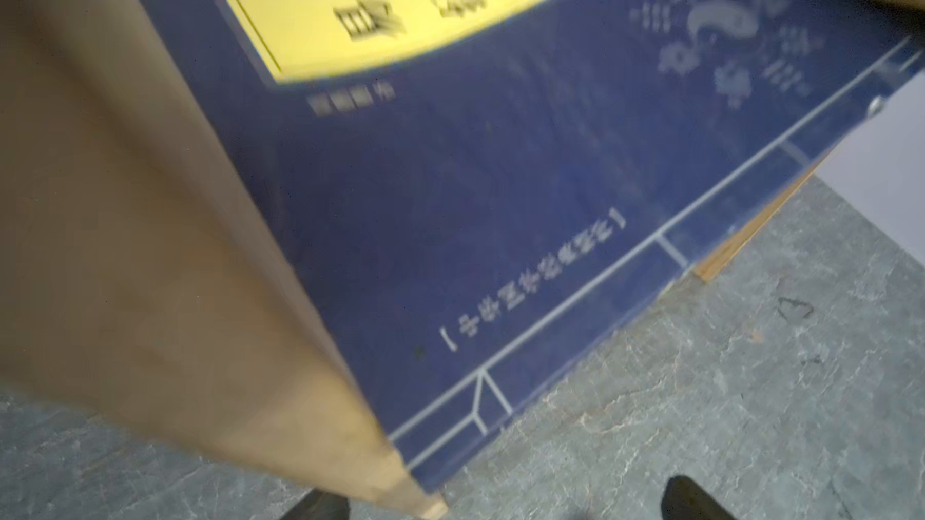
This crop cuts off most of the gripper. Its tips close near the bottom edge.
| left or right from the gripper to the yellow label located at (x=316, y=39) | left |
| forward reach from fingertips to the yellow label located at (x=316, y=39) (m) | 0.050 |
